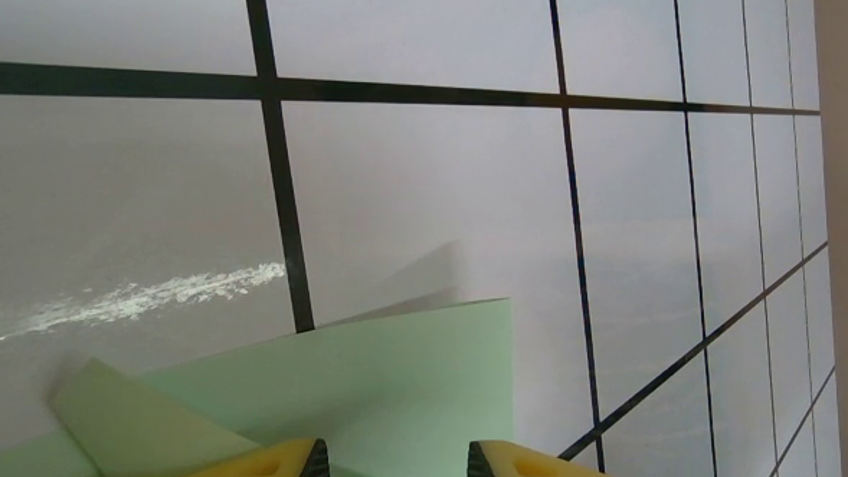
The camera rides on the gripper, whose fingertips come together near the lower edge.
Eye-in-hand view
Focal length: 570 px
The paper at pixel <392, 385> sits 0.023m from the gripper's fingertips.
